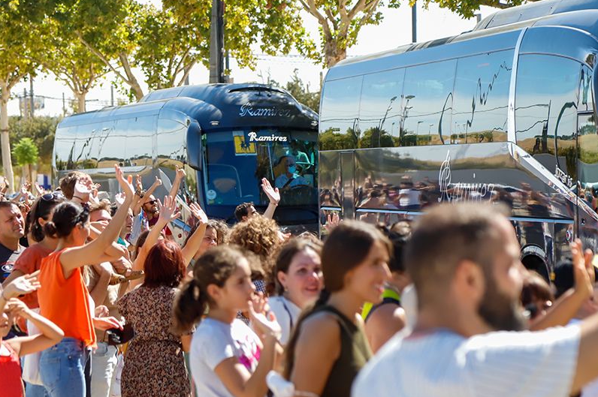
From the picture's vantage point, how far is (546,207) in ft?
41.2

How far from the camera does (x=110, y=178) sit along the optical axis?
25917mm

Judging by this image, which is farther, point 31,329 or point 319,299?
point 31,329

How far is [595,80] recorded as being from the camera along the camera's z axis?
1141 centimetres

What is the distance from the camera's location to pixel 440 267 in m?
2.38

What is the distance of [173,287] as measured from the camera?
22.6 feet

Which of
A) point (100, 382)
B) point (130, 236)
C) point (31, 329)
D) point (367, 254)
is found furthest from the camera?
point (130, 236)

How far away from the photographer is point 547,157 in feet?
41.4

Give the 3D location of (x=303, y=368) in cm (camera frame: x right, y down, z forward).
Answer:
(1, 52, 356)

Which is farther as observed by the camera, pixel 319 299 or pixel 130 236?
pixel 130 236

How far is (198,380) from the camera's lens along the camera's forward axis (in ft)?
15.8

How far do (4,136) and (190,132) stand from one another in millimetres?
20709

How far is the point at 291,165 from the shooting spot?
2190 cm

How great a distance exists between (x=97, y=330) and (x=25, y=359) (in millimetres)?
1327

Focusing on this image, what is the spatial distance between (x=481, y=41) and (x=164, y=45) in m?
21.0

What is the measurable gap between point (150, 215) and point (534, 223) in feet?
15.3

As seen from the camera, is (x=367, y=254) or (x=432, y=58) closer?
(x=367, y=254)

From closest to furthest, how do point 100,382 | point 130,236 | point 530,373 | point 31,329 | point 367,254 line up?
point 530,373 → point 367,254 → point 31,329 → point 100,382 → point 130,236

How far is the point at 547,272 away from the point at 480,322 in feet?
33.8

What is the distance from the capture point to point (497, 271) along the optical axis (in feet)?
7.80

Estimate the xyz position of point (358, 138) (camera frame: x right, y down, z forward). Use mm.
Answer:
(896, -903, 17444)

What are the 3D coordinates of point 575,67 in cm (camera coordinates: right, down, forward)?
(288, -137, 1219)

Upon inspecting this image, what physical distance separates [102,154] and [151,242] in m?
19.2
